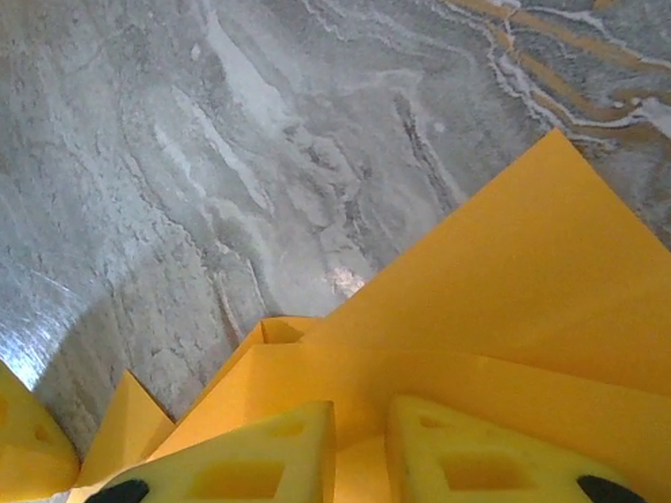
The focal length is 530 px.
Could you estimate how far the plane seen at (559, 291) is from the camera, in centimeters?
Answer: Somewhere near 8.2 centimeters.
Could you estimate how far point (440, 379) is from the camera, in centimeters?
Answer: Somewhere near 9.4 centimeters.
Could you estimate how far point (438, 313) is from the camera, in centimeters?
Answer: Somewhere near 9.2 centimeters.
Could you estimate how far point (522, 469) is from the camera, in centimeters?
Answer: Somewhere near 6.7 centimeters.
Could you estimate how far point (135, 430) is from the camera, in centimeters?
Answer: Somewhere near 13.3 centimeters.
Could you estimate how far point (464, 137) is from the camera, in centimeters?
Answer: Somewhere near 8.1 centimeters.
